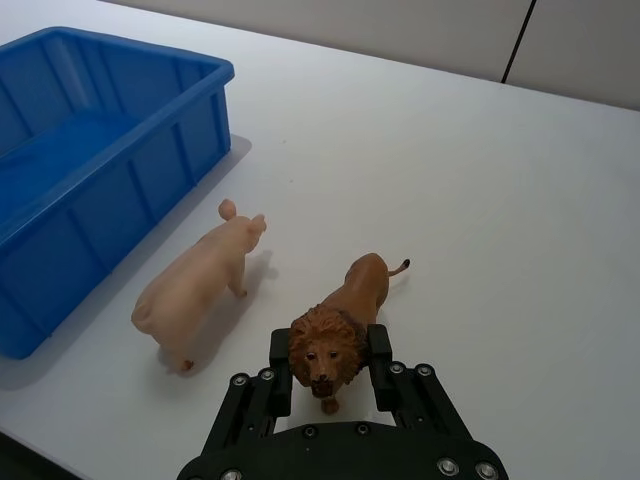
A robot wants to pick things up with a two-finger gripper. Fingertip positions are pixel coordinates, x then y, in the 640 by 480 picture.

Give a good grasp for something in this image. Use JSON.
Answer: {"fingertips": [[165, 260], [278, 297]]}

